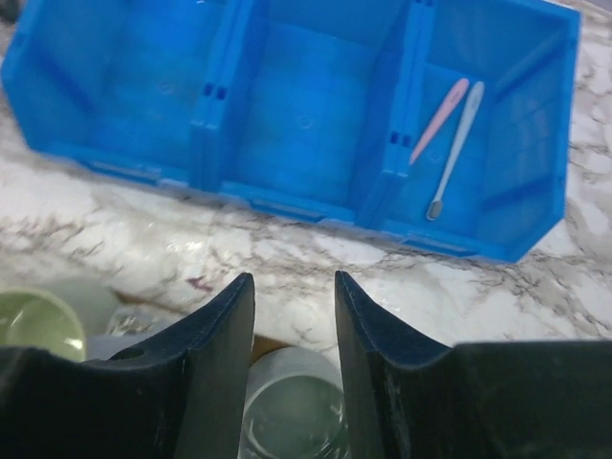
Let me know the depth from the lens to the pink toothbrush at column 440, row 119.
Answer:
42.6 cm
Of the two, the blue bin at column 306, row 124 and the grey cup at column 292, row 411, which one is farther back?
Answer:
The blue bin
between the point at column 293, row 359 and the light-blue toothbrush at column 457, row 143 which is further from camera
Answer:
The light-blue toothbrush at column 457, row 143
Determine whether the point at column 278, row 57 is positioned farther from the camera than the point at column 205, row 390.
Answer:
Yes
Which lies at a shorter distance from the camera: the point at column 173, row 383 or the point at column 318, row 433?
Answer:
The point at column 173, row 383
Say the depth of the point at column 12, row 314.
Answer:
29.5 cm
